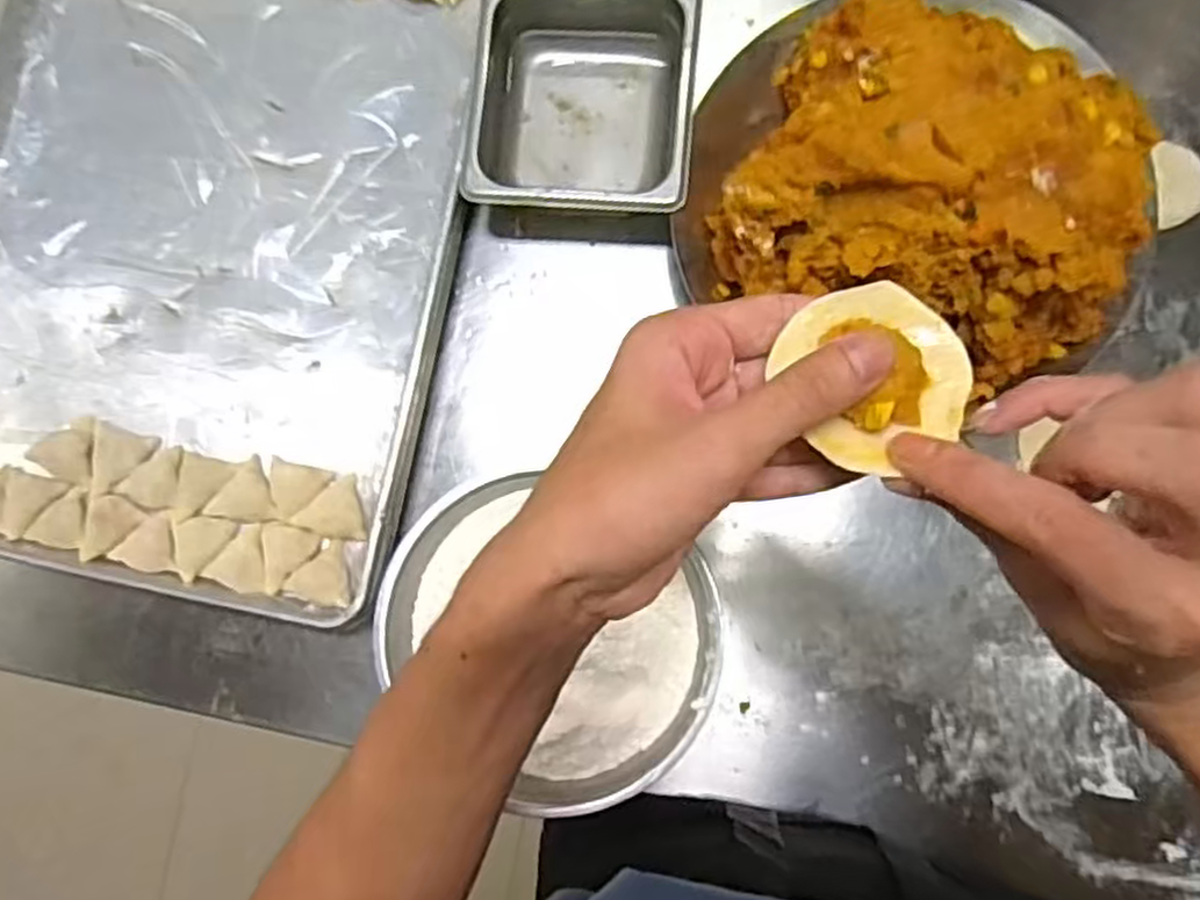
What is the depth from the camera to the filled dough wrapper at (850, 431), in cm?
29.1
